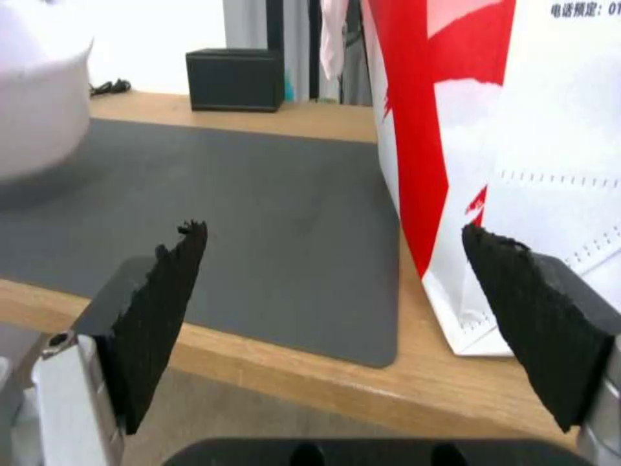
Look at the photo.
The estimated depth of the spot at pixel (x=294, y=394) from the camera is 23.1 cm.
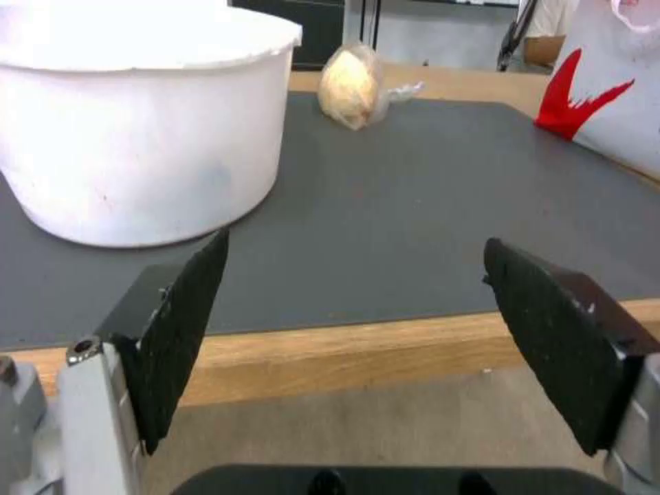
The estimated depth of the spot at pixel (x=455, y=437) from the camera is 100.1 cm.
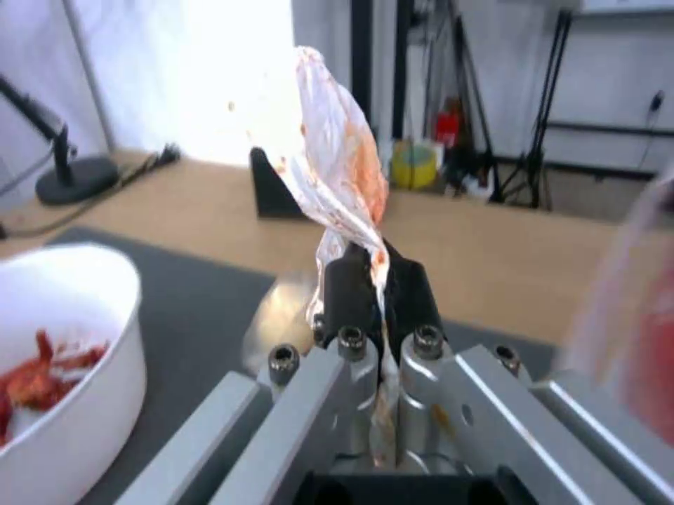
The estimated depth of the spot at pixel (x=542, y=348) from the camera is 39.0 cm.
